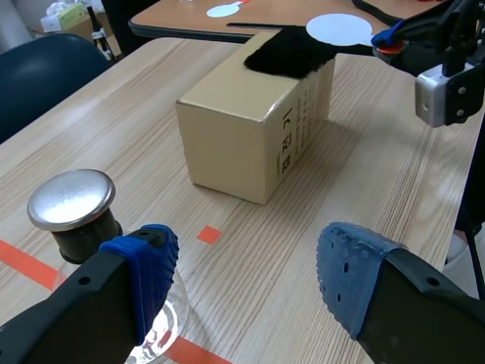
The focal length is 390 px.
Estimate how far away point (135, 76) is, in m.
0.663
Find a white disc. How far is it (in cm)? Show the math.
Location: (332, 28)
Edge pixels: (306, 29), (372, 29)
Size in the image = 372 - 306 = 66 px
True size ≈ 7.0 cm
Distance from the camera = focal length × true size / size in the image = 390 × 7.0 / 66 = 41.4 cm
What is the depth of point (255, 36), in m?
0.446
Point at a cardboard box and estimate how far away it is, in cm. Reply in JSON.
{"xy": [247, 121], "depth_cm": 34.0}
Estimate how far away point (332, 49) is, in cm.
39.9
